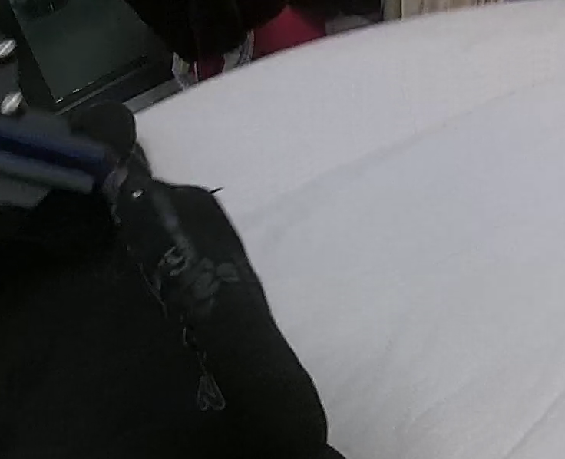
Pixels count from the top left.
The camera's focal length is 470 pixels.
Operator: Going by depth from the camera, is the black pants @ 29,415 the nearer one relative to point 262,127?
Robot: Yes
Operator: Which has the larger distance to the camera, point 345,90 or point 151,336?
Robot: Point 345,90
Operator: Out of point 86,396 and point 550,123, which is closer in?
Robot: Point 86,396
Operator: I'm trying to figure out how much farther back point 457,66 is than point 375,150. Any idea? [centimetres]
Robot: ~6.1 centimetres
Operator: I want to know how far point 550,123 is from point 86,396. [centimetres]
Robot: ~33.4 centimetres
